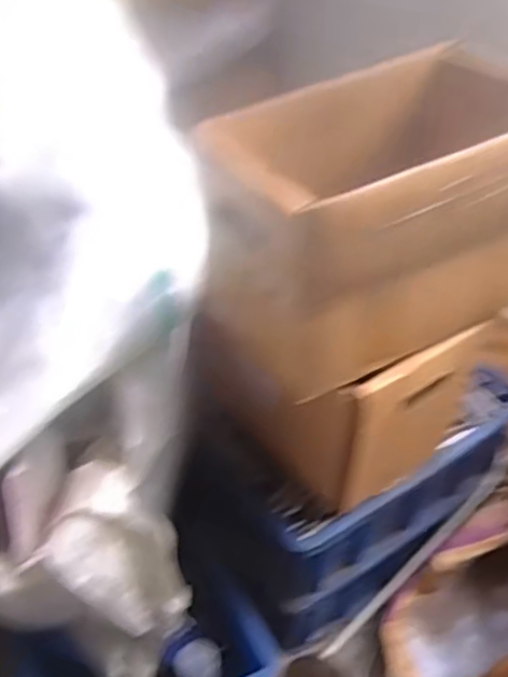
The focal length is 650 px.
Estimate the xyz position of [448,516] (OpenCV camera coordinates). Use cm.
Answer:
(27.6, 25.6, 94.1)

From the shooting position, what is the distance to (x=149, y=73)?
0.992 meters

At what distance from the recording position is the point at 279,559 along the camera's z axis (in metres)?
0.845

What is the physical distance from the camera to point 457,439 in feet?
2.778

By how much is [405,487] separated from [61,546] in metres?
0.411

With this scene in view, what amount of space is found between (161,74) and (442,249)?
0.615 meters

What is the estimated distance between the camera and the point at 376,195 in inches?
19.78

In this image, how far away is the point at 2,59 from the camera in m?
0.746

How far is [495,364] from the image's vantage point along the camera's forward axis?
3.517 ft

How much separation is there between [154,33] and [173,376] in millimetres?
592

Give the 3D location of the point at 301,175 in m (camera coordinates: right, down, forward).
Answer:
(0.044, -0.151, 0.641)

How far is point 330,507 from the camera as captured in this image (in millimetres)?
741

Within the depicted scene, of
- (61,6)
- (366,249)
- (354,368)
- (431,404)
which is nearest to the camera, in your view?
(366,249)

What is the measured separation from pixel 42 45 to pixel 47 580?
62.1 centimetres

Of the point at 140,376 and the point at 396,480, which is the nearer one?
the point at 140,376

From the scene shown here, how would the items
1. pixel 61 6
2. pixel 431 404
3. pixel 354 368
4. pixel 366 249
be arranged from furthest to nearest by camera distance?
1. pixel 61 6
2. pixel 431 404
3. pixel 354 368
4. pixel 366 249

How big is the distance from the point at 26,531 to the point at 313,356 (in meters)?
0.314

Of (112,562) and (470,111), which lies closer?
(112,562)

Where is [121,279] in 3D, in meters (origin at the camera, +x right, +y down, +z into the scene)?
(-0.136, -0.059, 0.666)

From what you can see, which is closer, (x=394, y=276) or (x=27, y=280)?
(x=394, y=276)

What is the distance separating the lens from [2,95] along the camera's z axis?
74.8cm

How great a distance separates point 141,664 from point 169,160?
65.2cm

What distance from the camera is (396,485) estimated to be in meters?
0.781
